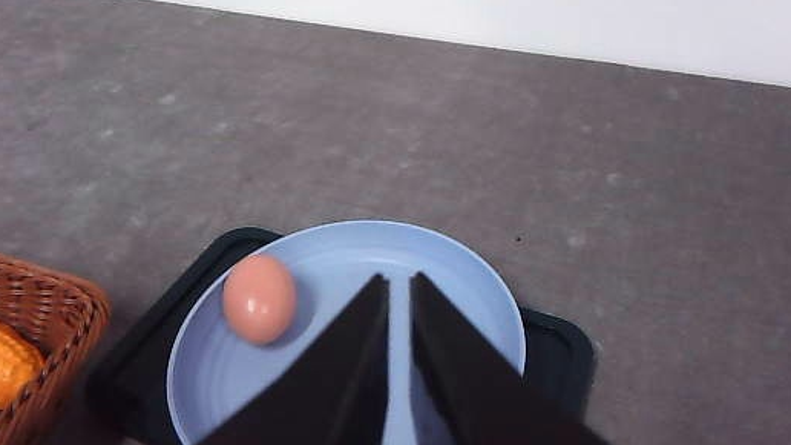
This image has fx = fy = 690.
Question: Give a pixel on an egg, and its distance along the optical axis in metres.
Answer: (258,298), 0.409 meters

